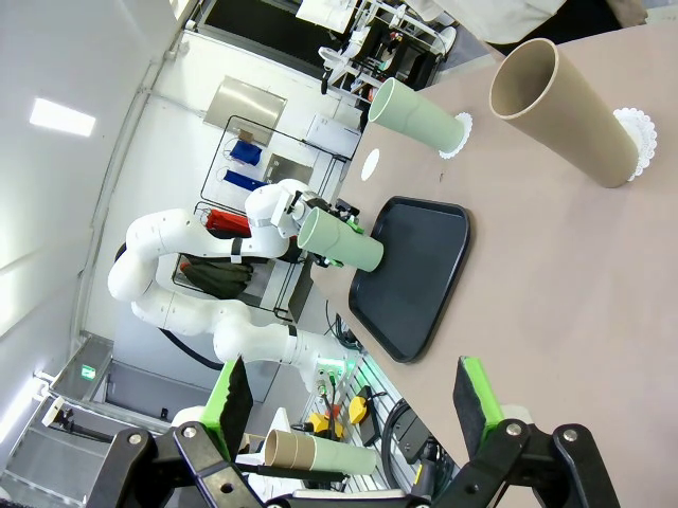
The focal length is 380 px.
Give me the range from the camera to point 123,381.
4.337m
Tell me the distance from the camera to point 373,64.
2.836m
From the camera's viewpoint, is point 509,74 closer in than point 346,125? Return a boolean.
true
